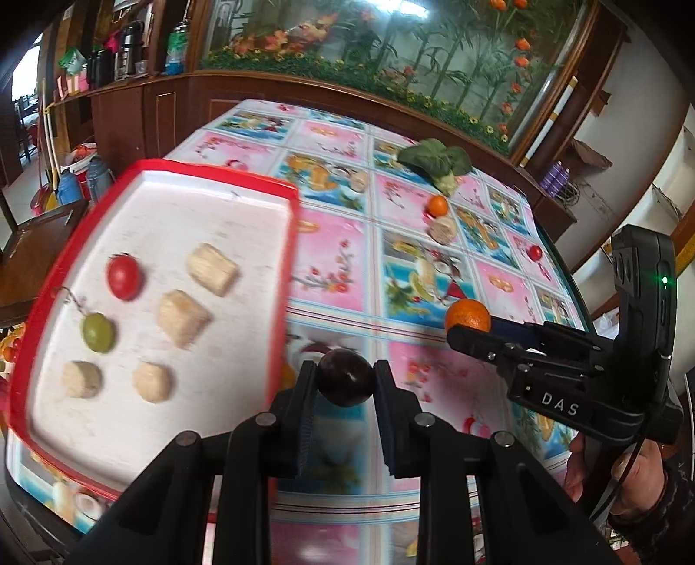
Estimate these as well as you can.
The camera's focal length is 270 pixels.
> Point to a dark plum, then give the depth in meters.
(346, 377), 0.10 meters
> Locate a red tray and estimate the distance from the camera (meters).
(287, 244), 0.23 meters
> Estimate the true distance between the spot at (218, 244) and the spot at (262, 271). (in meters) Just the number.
0.05
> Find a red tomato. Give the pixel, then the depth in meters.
(124, 277), 0.14 meters
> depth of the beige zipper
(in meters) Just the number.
not in the image
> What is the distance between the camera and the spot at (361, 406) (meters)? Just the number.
0.18
